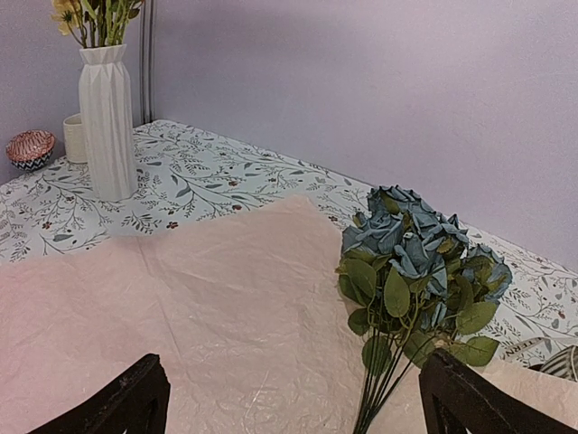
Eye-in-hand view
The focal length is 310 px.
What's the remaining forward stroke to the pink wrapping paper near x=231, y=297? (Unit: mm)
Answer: 191 mm
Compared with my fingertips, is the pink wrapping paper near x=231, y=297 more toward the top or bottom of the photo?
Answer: top
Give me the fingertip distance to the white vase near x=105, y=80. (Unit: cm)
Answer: 41.9 cm
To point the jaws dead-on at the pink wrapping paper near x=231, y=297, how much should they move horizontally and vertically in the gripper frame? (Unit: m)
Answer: left 0.064 m and down 0.130 m
